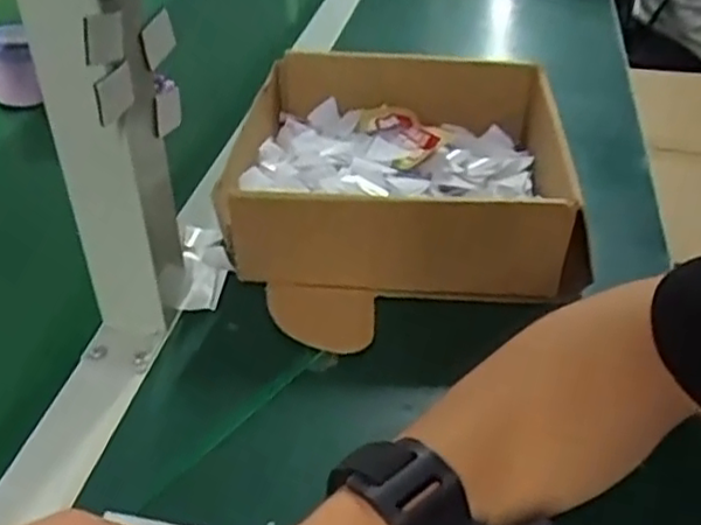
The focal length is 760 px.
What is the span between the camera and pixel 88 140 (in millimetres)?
372

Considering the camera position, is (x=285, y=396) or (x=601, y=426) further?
(x=285, y=396)

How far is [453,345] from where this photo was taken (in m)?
0.45

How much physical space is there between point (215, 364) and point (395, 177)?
17.8 cm

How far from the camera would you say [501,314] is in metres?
0.47

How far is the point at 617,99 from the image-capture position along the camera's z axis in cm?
73.4

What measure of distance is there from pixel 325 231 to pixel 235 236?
0.06 m

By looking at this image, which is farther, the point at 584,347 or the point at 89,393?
the point at 89,393

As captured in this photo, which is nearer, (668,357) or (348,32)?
(668,357)

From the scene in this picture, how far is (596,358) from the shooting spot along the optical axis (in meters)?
0.35

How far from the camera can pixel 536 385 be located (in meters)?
0.36

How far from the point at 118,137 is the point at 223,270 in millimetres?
135

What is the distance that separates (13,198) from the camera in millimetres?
698

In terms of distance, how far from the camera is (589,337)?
0.35 m

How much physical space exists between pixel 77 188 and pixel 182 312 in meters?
0.10

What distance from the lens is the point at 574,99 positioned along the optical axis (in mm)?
718

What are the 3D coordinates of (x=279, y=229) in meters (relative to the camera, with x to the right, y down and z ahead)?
(-0.042, -0.020, 0.446)

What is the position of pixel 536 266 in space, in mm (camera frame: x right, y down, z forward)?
(110, 2, 447)

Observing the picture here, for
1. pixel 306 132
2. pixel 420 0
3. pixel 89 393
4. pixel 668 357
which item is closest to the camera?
pixel 668 357

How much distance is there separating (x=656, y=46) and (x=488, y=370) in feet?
3.07

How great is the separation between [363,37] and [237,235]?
2.242 ft

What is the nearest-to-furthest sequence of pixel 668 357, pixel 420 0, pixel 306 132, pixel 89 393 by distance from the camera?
pixel 668 357
pixel 89 393
pixel 306 132
pixel 420 0

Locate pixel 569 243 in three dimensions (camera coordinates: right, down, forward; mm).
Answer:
(127, -11, 440)
